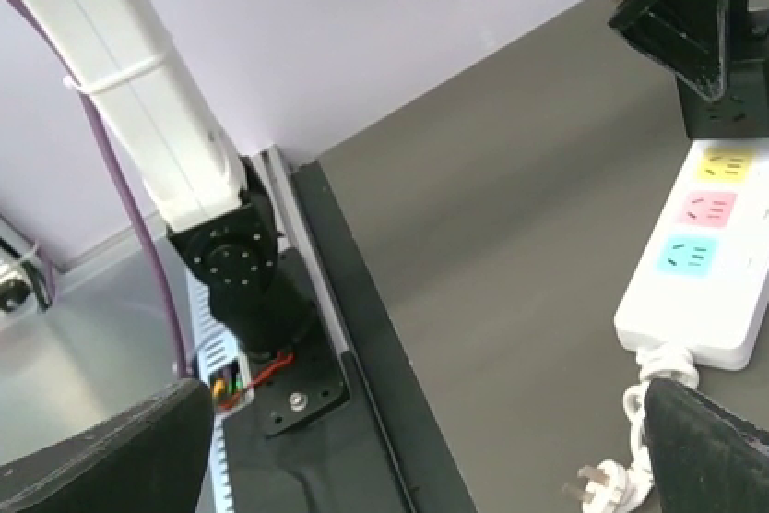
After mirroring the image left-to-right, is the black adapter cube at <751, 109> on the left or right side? left
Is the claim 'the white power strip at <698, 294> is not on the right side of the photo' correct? no
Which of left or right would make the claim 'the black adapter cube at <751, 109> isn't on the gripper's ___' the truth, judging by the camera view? left
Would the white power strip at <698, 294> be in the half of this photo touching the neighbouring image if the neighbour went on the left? no
